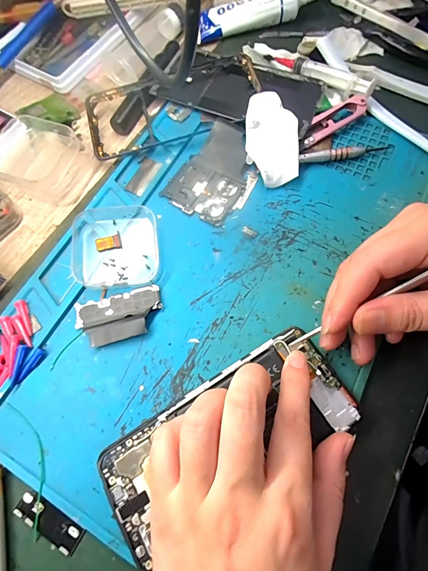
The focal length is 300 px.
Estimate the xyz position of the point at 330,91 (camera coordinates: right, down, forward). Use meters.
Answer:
(0.109, -0.182, 0.279)

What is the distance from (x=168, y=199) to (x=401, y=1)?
0.34 meters

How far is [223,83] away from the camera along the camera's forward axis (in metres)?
0.28

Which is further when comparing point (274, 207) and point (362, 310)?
point (274, 207)

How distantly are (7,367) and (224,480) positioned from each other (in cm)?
16.3

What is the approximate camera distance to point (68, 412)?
198mm

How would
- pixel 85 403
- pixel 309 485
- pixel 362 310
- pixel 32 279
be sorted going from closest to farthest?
pixel 309 485
pixel 362 310
pixel 85 403
pixel 32 279

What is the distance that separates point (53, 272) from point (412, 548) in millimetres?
431

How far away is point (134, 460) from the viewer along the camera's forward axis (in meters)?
0.18

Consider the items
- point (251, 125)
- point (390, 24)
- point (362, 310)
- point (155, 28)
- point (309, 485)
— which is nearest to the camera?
point (309, 485)

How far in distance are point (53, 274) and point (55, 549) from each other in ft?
0.58

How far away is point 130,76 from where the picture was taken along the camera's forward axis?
0.29m

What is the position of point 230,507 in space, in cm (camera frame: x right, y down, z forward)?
(0.7, 9.6, 12.8)

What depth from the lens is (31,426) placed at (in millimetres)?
195

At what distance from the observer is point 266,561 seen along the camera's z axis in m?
0.12

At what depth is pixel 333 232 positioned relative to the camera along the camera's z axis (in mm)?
234

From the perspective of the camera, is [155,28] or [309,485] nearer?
[309,485]

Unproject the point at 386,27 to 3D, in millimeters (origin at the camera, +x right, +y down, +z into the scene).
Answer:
(171, -255, 295)

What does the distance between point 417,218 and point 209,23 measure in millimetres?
308

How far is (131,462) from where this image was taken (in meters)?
0.18

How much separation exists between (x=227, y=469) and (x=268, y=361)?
7.7 centimetres

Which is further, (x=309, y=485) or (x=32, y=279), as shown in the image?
(x=32, y=279)

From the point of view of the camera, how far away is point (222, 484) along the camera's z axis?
0.13 metres
